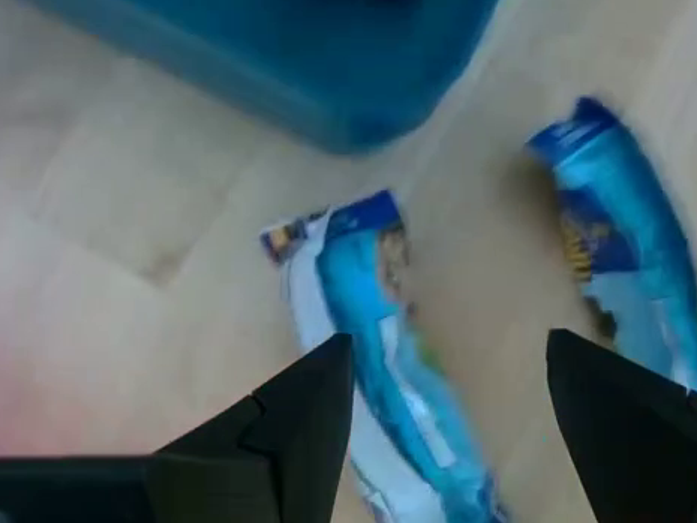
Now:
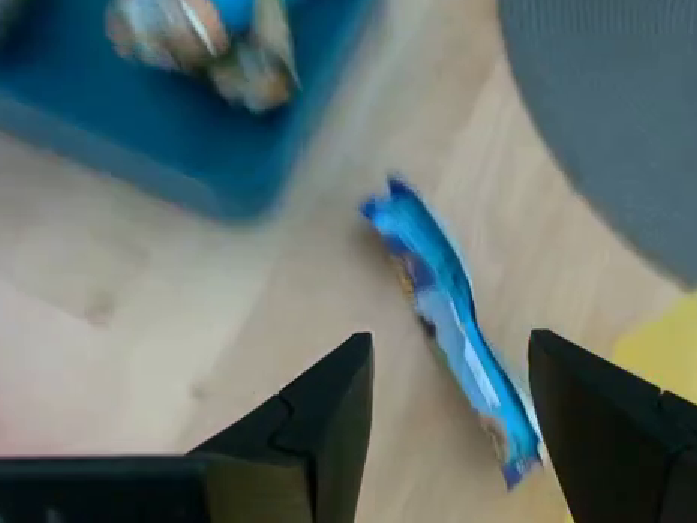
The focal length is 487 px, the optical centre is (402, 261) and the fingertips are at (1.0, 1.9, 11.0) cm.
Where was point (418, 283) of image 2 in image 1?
[607, 262]
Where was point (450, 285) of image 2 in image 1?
[661, 273]
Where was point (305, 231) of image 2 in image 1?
[440, 163]
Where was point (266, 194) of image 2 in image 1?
[404, 123]
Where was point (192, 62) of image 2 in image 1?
out of view
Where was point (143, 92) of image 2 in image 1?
out of view
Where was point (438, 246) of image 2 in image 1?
[653, 213]
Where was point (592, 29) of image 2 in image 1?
out of view
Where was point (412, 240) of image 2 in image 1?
[616, 200]
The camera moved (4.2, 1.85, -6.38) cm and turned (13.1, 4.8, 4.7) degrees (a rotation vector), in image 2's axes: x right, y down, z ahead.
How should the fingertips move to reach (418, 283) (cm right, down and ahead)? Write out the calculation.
Same point in image 1: (607, 262)
Lens distortion: small
With the camera's turn undone = (607, 262) rotated by (-13.1, -4.8, -4.7) degrees = (568, 358)
Disparity in x = 568 − 418 = 150 px
Pixels from centre = 568 − 402 = 166 px
Depth = (focal length × move right − pixels from centre × move ahead) / disparity = (487 × 4.2 − 166 × (-6.38)) / 150 = (2045.4 − (-1059.08)) / 150 = 3104.48 / 150 = 20.7 cm
Right of the camera = (x − centre x) × depth / focal length = (418 − 402) × 20.7 / 487 = 0.7 cm
Down from the camera = (y − centre y) × depth / focal length = (283 − 261) × 20.7 / 487 = 0.9 cm
From the fingertips = (right, down, depth) − fingertips = (0.7, 0.9, 20.7) − (1.0, 1.9, 11.0) = (-0.3, -1.0, 9.7) cm
If I closed now, would that point be between the fingertips? no
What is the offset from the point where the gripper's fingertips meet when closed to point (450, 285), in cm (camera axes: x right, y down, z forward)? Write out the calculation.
Same point in image 1: (661, 273)
Lens distortion: small
With the camera's turn undone = (661, 273) rotated by (-13.1, -4.8, -4.7) degrees = (621, 364)
Disparity in x = 621 − 450 = 171 px
Pixels from centre = 621 − 402 = 219 px
Depth = (focal length × move right − pixels from centre × move ahead) / disparity = (487 × 4.2 − 219 × (-6.38)) / 171 = (2045.4 − (-1397.22)) / 171 = 3442.62 / 171 = 20.1 cm
Right of the camera = (x − centre x) × depth / focal length = (450 − 402) × 20.1 / 487 = 2.0 cm
Down from the camera = (y − centre y) × depth / focal length = (285 − 261) × 20.1 / 487 = 1.0 cm
From the fingertips = (right, down, depth) − fingertips = (2.0, 1.0, 20.1) − (1.0, 1.9, 11.0) = (1.0, -0.9, 9.1) cm
If I closed now, would that point be between the fingertips? no
